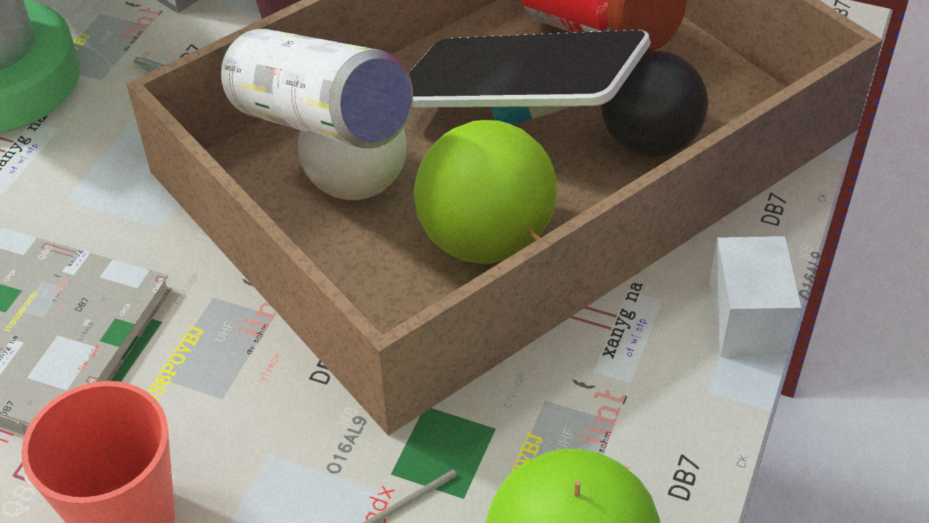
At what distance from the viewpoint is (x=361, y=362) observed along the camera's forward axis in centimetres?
69.0

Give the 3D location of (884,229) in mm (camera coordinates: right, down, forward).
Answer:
(627, -48, 1975)

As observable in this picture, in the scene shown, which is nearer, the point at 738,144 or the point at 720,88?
the point at 738,144

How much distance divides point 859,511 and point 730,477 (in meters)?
1.050

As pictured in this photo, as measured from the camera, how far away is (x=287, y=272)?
0.718 metres

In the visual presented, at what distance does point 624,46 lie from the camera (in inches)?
31.56

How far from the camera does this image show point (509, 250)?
0.755m

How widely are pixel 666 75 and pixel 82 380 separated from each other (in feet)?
1.261

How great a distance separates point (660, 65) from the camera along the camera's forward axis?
2.643 feet

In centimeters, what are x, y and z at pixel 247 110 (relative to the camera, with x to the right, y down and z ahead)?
(-12.9, -9.0, 78.7)

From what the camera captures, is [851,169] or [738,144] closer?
[738,144]

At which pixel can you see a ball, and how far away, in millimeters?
(657,106), 799 millimeters

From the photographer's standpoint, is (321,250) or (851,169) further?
(851,169)

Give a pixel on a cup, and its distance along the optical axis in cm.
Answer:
(102, 455), 67.6 cm

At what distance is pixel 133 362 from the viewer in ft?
2.461

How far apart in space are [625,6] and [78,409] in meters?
0.415

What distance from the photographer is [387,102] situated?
710mm

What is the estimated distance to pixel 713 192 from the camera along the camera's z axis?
2.583ft

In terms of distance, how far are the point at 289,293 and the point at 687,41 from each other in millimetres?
360
